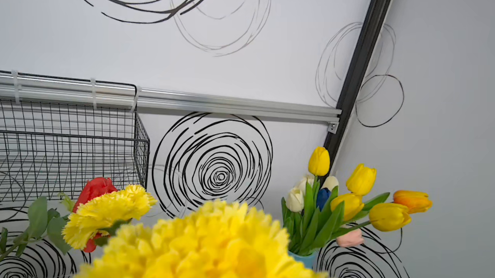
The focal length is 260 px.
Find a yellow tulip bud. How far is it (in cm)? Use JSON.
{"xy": [390, 218], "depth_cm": 31.3}
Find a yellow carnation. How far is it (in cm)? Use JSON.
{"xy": [123, 205], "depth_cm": 20.8}
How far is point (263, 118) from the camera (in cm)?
63.2
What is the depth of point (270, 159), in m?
0.69
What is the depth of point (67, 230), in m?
0.20
